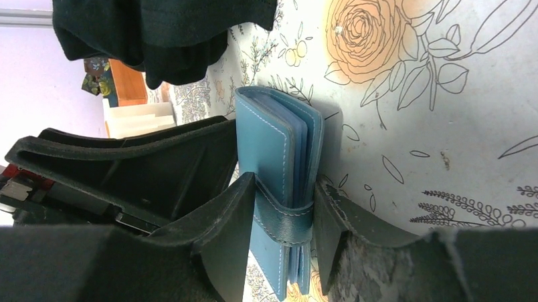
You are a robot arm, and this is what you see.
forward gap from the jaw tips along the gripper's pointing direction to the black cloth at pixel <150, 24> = 0.075 metres.
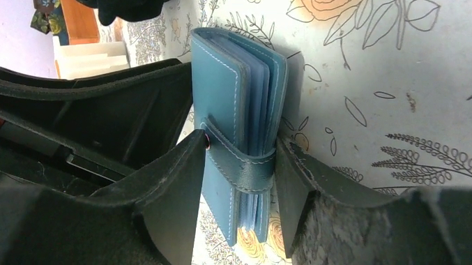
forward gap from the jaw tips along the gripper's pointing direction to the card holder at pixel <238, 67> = 0.008 metres.
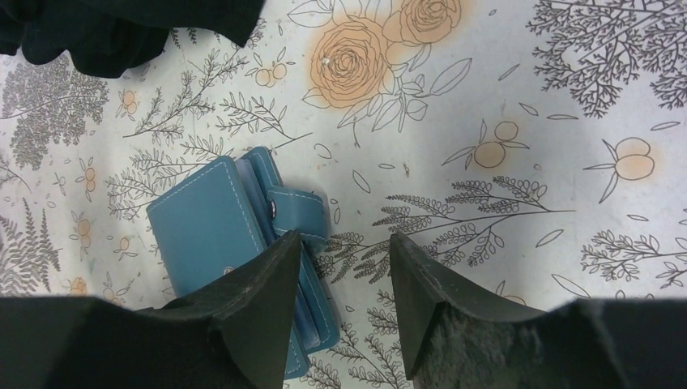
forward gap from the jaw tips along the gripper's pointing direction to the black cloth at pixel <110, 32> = 0.093 metres.
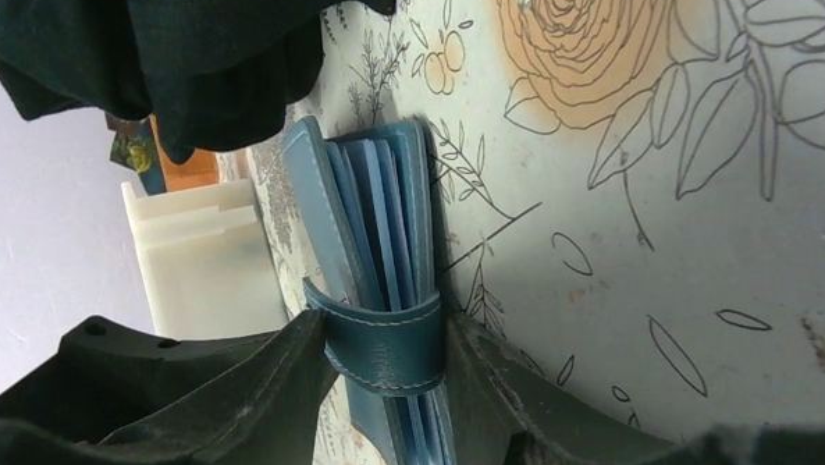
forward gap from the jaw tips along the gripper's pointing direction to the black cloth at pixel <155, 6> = 0.066 metres.
